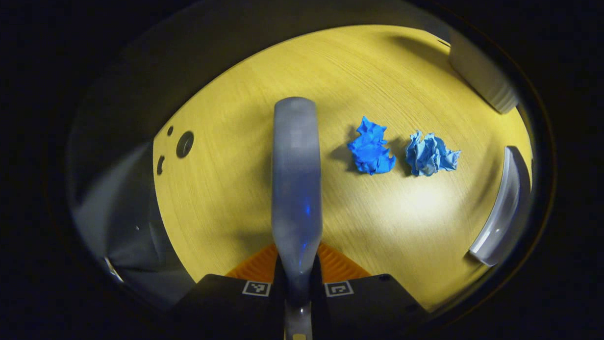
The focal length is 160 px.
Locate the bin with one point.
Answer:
(480, 76)

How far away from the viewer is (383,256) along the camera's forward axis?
125 mm

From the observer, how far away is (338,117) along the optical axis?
6.22 inches

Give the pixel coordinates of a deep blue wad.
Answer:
[370,146]

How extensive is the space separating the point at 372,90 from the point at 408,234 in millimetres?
190

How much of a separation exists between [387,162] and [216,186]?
194 mm

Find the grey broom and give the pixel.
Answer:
[296, 178]

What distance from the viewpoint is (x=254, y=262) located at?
9.5cm

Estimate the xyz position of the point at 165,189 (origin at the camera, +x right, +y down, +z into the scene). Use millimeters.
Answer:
(-252, 40, 206)

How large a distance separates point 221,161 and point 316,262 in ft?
0.550

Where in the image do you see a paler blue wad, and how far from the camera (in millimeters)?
(429,153), 107 millimeters

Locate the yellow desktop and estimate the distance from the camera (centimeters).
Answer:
(231,189), 17.1 centimeters

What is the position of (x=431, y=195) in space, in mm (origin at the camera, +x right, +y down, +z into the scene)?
(139, 30, 123)

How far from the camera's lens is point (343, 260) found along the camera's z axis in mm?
99

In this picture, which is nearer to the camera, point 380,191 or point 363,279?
point 363,279

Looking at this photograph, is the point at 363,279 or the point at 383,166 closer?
the point at 363,279

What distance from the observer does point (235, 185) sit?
0.560 ft

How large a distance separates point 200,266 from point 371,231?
25.6 centimetres

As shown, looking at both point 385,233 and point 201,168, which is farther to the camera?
point 201,168

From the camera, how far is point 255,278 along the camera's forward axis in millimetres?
74

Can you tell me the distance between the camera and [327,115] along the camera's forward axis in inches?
6.33

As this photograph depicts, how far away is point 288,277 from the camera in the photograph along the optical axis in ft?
0.300
